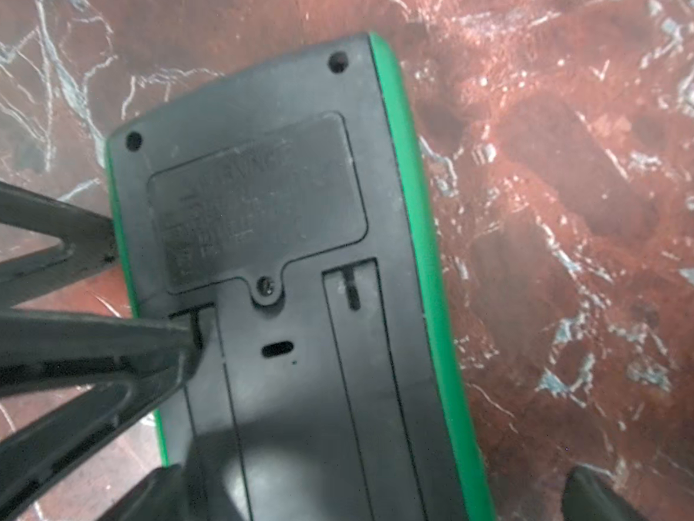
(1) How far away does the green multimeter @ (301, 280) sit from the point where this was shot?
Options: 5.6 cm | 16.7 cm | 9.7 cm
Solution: 9.7 cm
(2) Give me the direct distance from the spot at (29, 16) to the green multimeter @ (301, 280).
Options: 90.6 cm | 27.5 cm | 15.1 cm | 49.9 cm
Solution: 15.1 cm
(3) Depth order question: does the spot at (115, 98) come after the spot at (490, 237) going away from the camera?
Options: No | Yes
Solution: Yes
